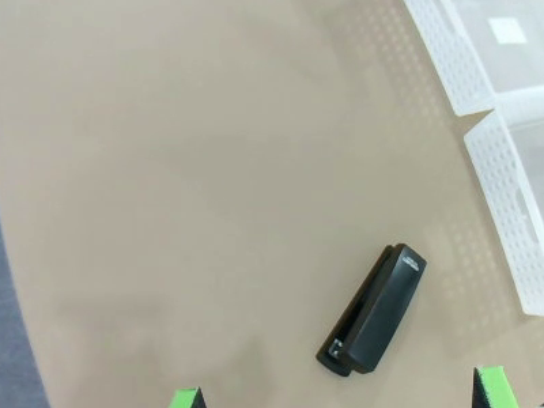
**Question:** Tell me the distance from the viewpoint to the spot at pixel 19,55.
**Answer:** Roughly 15.8 in.

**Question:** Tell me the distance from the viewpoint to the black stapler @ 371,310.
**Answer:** Roughly 14.5 in.

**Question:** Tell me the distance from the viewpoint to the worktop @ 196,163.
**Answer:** Roughly 16.2 in.

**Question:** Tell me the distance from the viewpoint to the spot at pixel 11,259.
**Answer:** Roughly 14.2 in.

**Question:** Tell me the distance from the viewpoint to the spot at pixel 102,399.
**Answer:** Roughly 13.8 in.

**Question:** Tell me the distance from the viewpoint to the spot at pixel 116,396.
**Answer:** Roughly 13.9 in.

